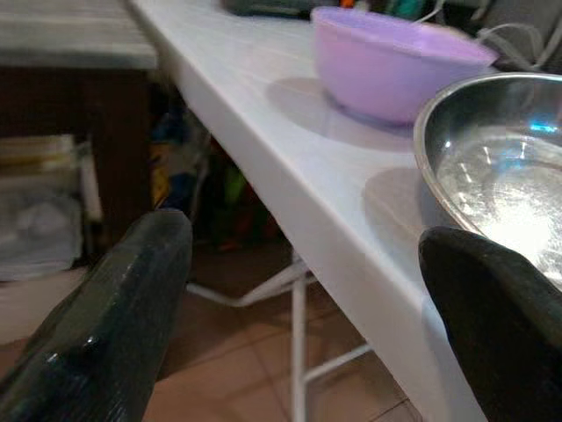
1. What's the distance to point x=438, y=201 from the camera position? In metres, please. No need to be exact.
I'd estimate 0.14 m.
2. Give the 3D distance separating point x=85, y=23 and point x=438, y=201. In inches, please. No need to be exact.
About 15 in apart.
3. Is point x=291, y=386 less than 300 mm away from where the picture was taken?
No
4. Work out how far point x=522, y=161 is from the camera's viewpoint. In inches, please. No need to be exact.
The camera is 8 in from point x=522, y=161.
